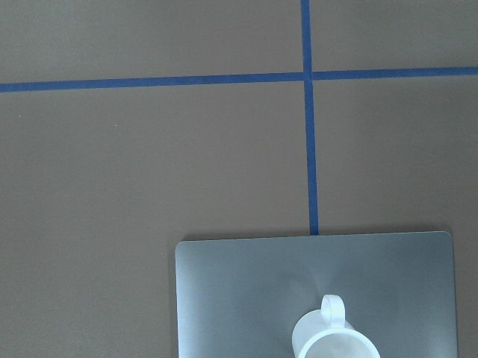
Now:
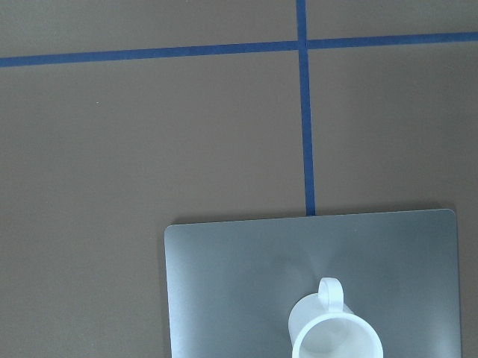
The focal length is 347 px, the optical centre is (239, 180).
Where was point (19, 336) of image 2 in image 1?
[33, 346]
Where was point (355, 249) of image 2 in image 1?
[356, 268]
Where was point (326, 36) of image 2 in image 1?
[329, 68]
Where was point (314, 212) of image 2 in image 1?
[317, 232]
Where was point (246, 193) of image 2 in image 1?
[254, 212]
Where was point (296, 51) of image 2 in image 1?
[302, 82]
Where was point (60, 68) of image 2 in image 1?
[82, 93]
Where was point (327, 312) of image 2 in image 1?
[329, 327]
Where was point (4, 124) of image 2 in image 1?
[28, 144]
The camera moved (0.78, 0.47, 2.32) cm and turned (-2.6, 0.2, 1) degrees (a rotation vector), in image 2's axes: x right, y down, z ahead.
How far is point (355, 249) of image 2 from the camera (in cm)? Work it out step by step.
In image 1: (356, 268)
Lens distortion: small
With the camera's turn undone = (356, 268) rotated by (2.6, -0.2, -1) degrees = (355, 249)
Disparity in x = 355 - 355 = 0 px, too small to triangulate
Depth ≈ 35.9 cm
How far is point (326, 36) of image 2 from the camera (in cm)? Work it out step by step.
In image 1: (329, 68)
Lens distortion: small
With the camera's turn undone = (329, 68) rotated by (2.6, -0.2, -1) degrees = (327, 49)
Disparity in y = 49 - 36 = 13 px
Pixels from centre = 49 - 180 = -131 px
Depth = (focal length · move down - pixels from centre · move ahead) / disparity = (347 · 0.47 - (-131) · 2.32) / 13 = (163.09 - (-303.92)) / 13 = 467.01 / 13 = 35.9 cm
